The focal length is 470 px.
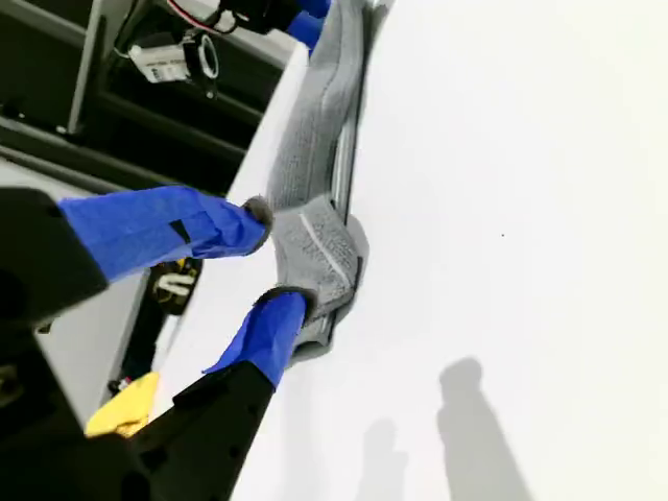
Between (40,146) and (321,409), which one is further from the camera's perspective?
(40,146)

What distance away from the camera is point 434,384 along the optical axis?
0.18m

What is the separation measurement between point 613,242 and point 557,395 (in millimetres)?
46

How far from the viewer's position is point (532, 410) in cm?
14.0

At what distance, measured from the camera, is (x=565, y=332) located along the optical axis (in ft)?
0.46

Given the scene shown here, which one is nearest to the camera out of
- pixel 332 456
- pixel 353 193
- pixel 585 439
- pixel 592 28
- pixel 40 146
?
pixel 585 439

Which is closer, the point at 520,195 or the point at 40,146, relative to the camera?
the point at 520,195

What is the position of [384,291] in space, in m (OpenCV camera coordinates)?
(0.025, 0.022, 0.242)

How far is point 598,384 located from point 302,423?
0.19 meters

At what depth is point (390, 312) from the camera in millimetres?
230

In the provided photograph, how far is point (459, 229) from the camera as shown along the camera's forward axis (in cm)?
20.2

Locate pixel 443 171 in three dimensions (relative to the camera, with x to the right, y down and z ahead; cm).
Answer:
(5.2, -3.8, 22.8)

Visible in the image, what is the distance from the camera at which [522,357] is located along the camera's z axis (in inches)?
5.92

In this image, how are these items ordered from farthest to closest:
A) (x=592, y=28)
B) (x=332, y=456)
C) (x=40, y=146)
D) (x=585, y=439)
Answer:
(x=40, y=146)
(x=332, y=456)
(x=592, y=28)
(x=585, y=439)

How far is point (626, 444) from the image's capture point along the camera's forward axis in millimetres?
114

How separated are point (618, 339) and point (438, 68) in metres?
0.19

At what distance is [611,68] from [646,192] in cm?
5.2

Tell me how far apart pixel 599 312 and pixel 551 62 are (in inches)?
4.20

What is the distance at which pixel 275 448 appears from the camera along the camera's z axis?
29.8 centimetres

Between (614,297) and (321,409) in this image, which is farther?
(321,409)

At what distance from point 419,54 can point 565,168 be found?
6.73 inches

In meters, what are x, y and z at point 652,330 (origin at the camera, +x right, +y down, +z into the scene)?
(0.079, 0.020, 0.117)

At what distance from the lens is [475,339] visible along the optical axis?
17.2 cm
